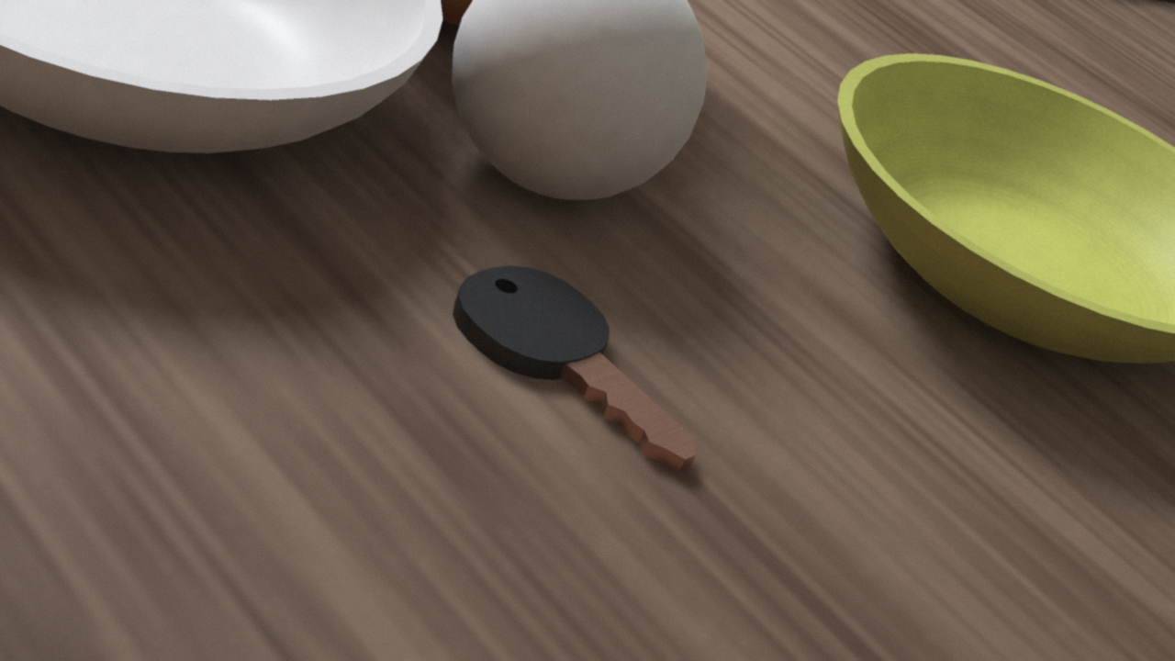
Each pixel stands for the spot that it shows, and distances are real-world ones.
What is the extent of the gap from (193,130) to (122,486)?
0.065m

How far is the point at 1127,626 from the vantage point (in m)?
0.273

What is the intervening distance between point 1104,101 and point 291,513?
297mm

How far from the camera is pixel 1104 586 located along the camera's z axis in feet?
0.919

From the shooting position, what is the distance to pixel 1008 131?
1.252 feet

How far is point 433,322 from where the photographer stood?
278 mm

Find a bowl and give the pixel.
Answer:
(1019, 202)

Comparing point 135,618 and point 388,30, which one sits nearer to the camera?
point 135,618

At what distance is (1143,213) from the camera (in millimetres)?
374

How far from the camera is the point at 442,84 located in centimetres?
34.5

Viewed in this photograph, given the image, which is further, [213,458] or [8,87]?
[8,87]

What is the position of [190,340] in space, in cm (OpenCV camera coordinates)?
(-5.8, 0.1, 25.5)

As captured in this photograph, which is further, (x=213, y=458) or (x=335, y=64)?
(x=335, y=64)

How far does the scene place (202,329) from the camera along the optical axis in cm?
25.8

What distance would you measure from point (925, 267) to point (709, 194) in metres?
0.047

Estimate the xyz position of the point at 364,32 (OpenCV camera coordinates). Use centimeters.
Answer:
(-4.1, -5.5, 32.2)

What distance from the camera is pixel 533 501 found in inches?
9.87

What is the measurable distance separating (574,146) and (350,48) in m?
0.052
